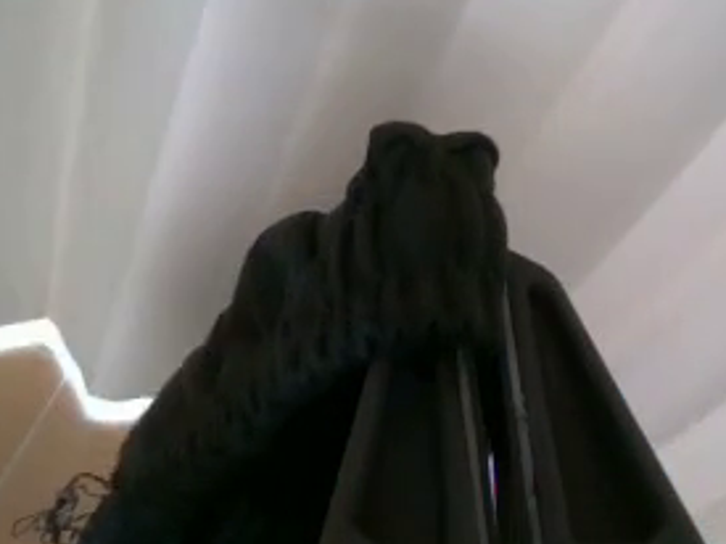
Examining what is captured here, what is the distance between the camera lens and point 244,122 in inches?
26.82

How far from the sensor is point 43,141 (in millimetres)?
824

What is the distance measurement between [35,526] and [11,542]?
2.9cm

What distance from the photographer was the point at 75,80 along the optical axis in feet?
2.473

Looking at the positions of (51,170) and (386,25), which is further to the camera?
(51,170)

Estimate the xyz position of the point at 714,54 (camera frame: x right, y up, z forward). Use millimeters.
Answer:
(215, 133, 520)

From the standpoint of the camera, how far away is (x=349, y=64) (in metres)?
0.614

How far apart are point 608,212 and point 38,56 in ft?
1.590

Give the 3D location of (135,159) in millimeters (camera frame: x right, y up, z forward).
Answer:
(-188, 92, 730)

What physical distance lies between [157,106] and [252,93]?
0.250ft

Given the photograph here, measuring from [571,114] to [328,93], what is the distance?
0.586ft

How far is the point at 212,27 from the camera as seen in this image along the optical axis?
604 millimetres

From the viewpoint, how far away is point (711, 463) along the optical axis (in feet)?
2.690

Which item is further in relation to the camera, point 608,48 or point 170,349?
point 170,349

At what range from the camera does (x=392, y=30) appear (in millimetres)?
576

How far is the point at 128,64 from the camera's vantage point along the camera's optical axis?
0.671 metres

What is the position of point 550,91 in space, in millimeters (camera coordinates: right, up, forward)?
(126, 121, 576)

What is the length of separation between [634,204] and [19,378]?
78.6cm

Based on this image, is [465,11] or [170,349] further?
[170,349]

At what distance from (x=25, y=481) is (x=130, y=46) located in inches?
22.88

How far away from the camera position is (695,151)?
57.4 cm
